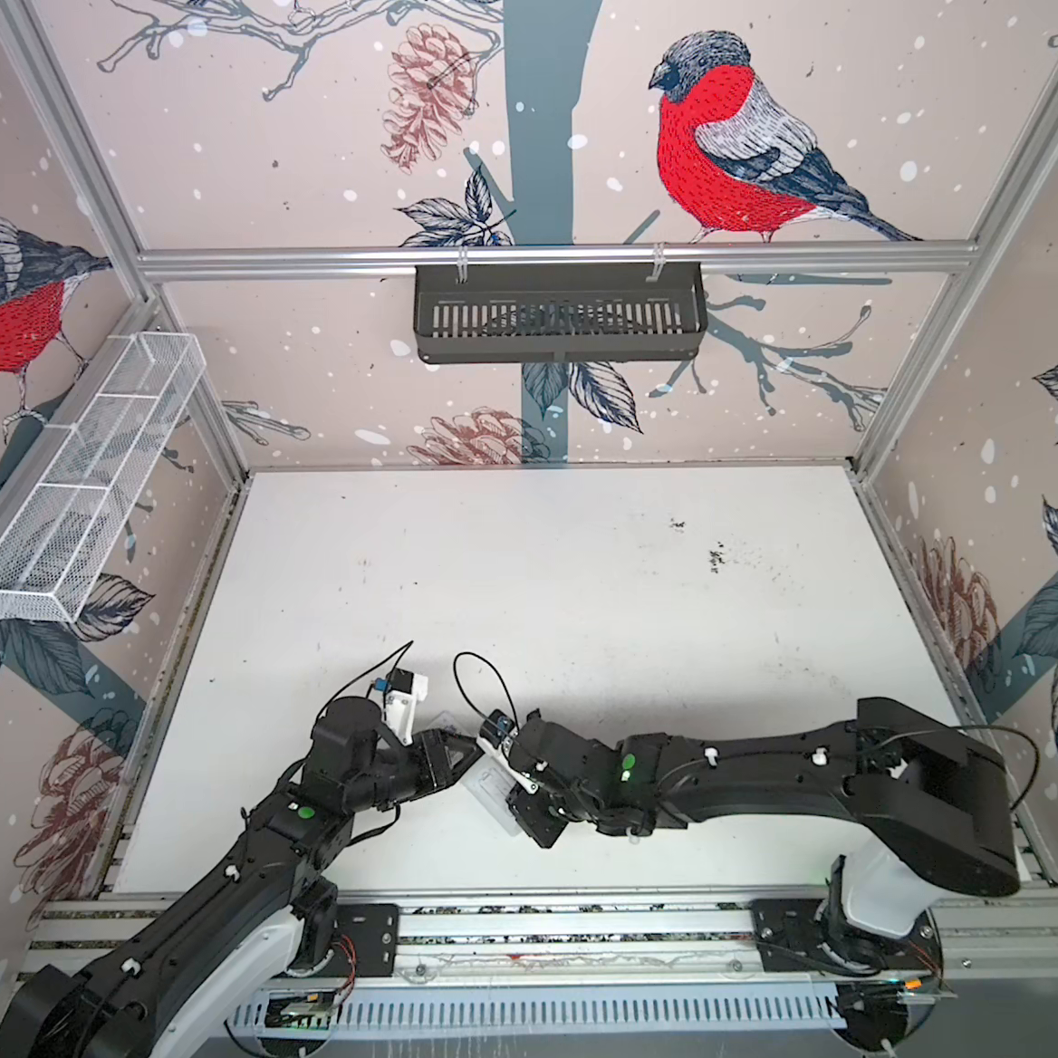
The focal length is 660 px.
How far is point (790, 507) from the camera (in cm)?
119.0
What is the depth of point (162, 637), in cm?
107.0
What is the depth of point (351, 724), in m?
0.662
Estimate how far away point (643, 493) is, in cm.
122.8
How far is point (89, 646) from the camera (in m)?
0.881
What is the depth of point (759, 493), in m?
1.214
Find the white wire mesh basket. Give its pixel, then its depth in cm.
(47, 554), 72.9 cm
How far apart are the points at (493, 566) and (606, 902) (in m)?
0.519
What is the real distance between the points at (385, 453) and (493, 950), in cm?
85.1
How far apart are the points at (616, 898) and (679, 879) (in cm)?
8.0
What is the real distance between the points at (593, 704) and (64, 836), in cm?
69.6
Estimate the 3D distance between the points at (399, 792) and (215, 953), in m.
0.241
